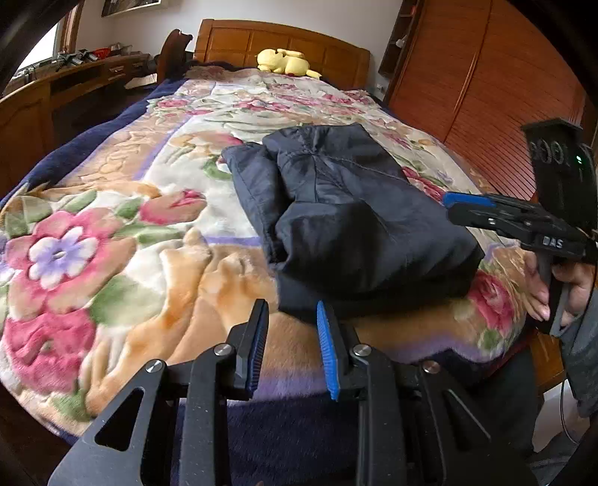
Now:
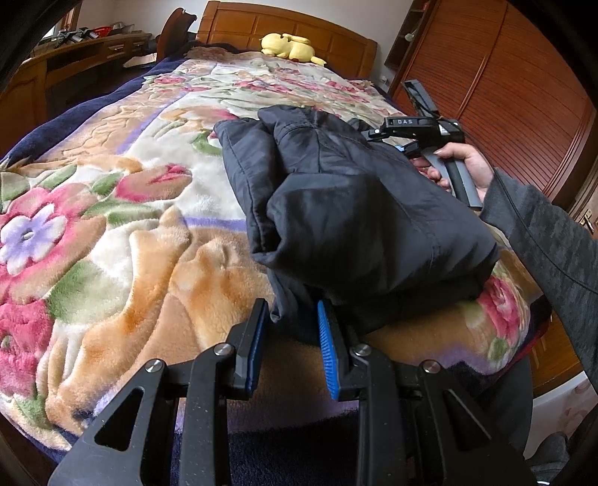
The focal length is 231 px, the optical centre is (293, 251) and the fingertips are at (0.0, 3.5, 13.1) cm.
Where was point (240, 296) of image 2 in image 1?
[256, 294]
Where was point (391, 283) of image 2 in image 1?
[370, 285]
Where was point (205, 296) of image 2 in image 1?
[229, 297]
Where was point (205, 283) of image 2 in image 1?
[228, 287]
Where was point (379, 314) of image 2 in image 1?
[373, 308]
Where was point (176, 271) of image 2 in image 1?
[203, 280]
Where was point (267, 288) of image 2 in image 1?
[277, 289]
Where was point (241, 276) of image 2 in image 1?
[256, 280]
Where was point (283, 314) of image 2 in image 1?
[289, 307]
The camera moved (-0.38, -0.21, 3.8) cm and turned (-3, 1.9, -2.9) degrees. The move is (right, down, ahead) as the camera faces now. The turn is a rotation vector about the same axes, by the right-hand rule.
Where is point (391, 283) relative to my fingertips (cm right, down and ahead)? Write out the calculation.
Same point in image 1: (370, 285)
Lens distortion: too large to triangulate
Estimated depth: about 11.1 cm
Right of the camera: about 5.0 cm
Down from the camera: about 1.7 cm
Offset = (right, down, depth) - fingertips = (5.0, 1.7, 11.1) - (0.0, 3.5, 13.1) = (5.0, -1.8, -2.0) cm
Between the fingers? no
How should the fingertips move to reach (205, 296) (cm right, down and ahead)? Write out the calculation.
Same point in image 1: (229, 297)
Lens distortion: too large to triangulate
Estimated depth: about 11.7 cm
Right of the camera: about -4.8 cm
Down from the camera: about 2.4 cm
Offset = (right, down, depth) - fingertips = (-4.8, 2.4, 11.7) - (0.0, 3.5, 13.1) = (-4.8, -1.1, -1.4) cm
Between the fingers? maybe
